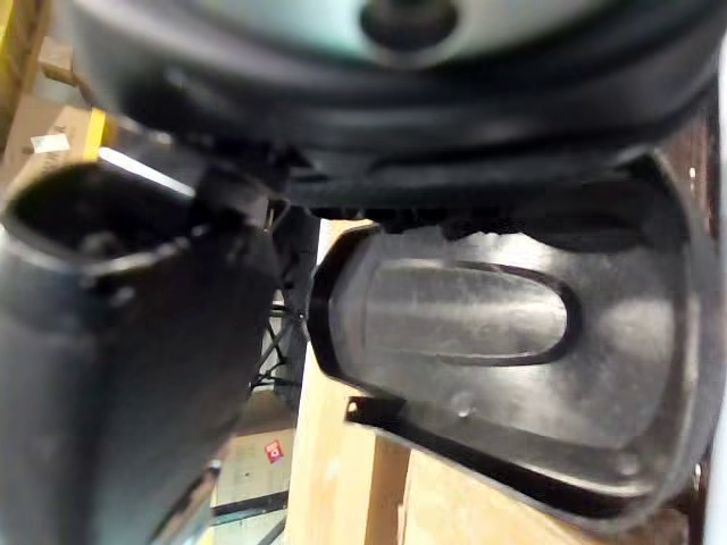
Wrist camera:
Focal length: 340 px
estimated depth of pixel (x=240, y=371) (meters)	0.064
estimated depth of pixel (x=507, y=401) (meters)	0.163
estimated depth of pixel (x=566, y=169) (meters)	0.061
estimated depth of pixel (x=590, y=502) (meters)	0.131
